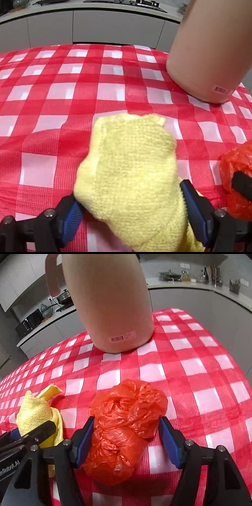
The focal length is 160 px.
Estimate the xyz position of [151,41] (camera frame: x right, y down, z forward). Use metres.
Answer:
(0.222, -0.796, 1.290)

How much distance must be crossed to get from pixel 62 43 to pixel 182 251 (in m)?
1.545

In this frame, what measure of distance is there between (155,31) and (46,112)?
138.0 cm

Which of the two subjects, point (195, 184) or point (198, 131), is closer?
point (195, 184)

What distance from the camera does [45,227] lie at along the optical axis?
0.192 feet

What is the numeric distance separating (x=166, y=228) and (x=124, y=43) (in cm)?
147.2

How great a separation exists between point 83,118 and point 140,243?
5.04 inches

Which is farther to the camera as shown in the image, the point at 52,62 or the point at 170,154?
the point at 52,62

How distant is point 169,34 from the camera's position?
121.4 cm

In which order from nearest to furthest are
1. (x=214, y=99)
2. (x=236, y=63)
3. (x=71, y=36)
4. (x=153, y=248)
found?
(x=153, y=248) → (x=236, y=63) → (x=214, y=99) → (x=71, y=36)

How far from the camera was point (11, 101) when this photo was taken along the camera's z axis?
0.161 metres

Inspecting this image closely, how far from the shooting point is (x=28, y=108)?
15.7 centimetres

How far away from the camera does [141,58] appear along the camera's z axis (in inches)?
10.38

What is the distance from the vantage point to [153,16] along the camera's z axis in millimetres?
1090

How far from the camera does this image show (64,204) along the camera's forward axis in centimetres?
8.2

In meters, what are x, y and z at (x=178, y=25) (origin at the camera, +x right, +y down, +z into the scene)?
(0.452, -0.927, 1.132)

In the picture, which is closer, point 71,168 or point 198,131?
point 71,168

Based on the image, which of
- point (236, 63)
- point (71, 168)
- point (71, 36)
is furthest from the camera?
point (71, 36)

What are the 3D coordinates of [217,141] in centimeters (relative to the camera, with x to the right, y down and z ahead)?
(11.5, 1.7, 17.1)

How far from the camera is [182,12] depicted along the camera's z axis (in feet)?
4.352

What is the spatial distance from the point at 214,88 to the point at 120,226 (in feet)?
0.675

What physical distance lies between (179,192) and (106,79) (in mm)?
169

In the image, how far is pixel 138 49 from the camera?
0.953ft
